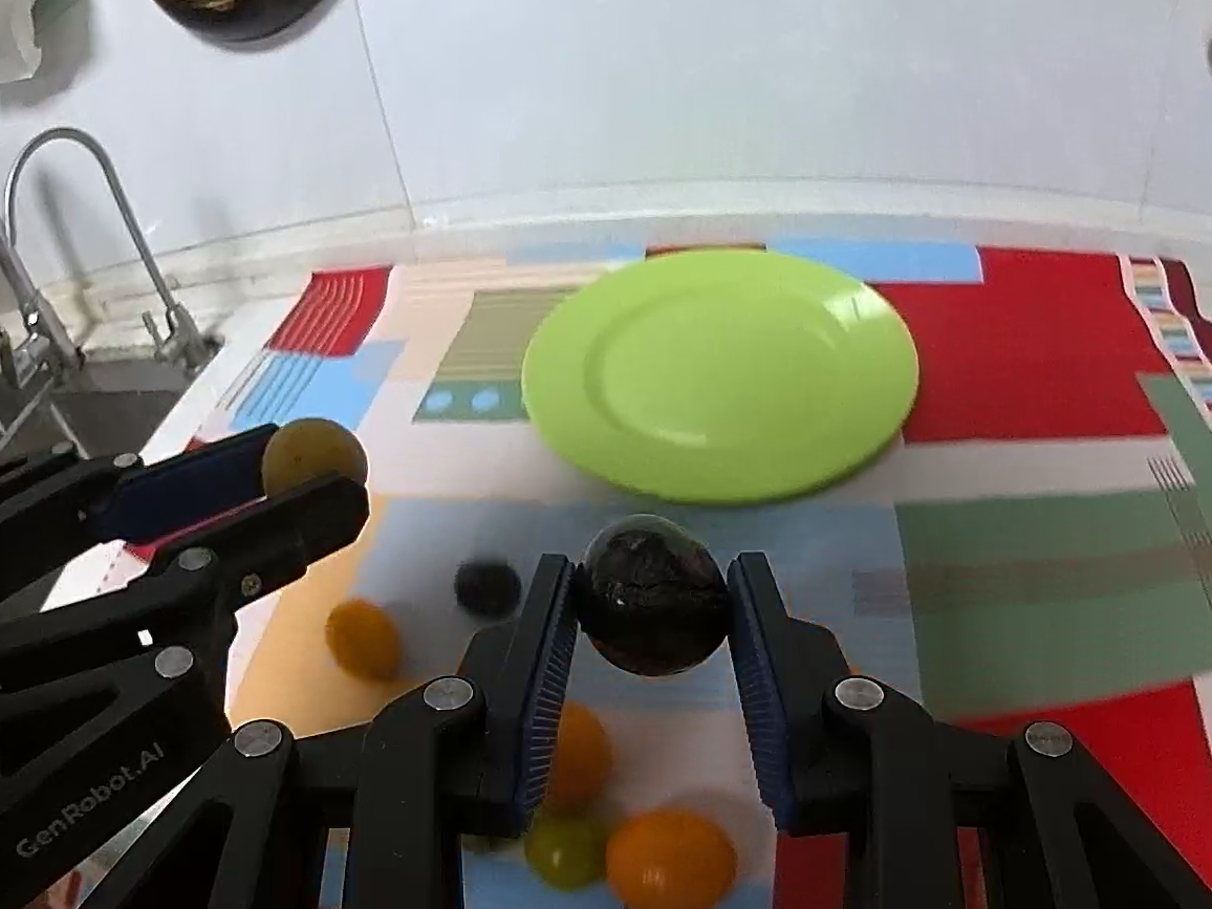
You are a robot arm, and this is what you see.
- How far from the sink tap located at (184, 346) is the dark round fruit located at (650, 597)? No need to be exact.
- roughly 55 centimetres
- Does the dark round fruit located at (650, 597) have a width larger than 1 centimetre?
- yes
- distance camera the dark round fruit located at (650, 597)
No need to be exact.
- roughly 10 centimetres
